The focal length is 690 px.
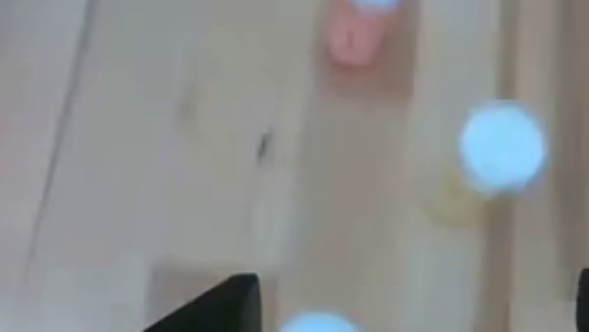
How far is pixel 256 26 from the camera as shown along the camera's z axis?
282mm

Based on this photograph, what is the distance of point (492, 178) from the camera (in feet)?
0.666

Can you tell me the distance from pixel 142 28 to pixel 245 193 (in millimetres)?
79

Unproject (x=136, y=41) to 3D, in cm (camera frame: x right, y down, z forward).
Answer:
(-6.2, -4.9, 27.7)

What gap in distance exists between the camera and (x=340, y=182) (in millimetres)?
264

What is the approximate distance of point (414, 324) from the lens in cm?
25.0

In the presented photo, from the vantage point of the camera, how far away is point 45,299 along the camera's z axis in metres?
0.248

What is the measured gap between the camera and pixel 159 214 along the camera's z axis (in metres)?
0.258

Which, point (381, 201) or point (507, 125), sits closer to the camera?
point (507, 125)

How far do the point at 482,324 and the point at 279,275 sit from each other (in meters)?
0.078

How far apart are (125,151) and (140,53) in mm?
40

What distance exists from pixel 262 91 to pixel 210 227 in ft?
0.189

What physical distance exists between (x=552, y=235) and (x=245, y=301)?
19.8cm

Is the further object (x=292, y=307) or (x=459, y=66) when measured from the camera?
(x=459, y=66)

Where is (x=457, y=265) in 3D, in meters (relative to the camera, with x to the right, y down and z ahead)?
(0.062, 0.038, 0.257)

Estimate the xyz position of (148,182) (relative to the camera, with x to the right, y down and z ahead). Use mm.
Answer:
(-54, 6, 261)

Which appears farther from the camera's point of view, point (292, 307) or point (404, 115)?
point (404, 115)

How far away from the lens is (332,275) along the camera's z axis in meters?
0.254

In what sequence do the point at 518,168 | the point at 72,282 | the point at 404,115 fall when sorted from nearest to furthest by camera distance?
the point at 518,168 < the point at 72,282 < the point at 404,115

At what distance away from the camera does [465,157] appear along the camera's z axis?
0.206 meters

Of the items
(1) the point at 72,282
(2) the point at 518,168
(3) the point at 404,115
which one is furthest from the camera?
(3) the point at 404,115

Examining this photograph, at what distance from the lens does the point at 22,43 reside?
0.275 m

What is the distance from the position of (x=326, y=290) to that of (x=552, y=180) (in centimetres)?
10.2
